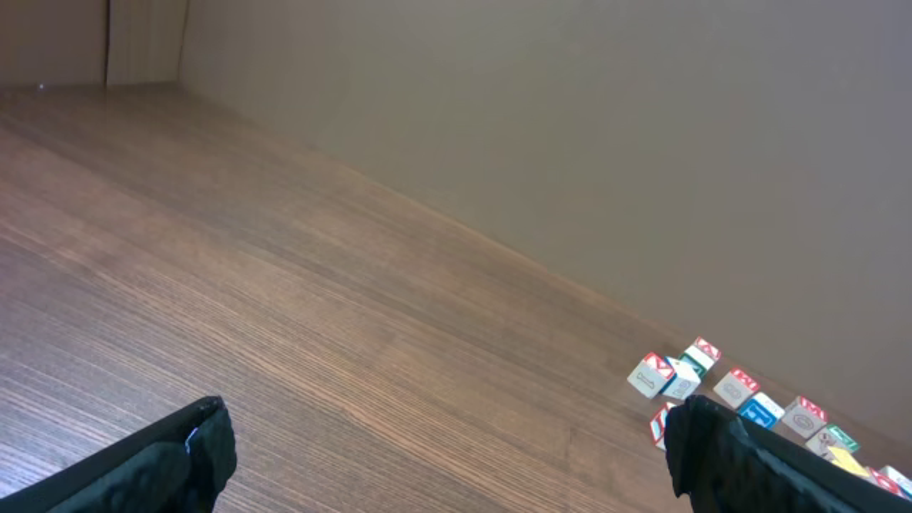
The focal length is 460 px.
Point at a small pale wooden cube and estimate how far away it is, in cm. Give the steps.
Position in the image: (650, 376)
Opposite edges: (639, 389), (664, 360)
Size in pixels = √((664 - 639)² + (389 - 360)²) = 38 px
Actual size ≈ 3.9 cm
Distance from the camera = focal length · actual size / size in pixels = 460 · 3.9 / 38 = 47.2 cm
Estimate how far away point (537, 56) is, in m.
0.538
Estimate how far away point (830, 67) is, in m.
0.474
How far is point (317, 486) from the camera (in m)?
0.258
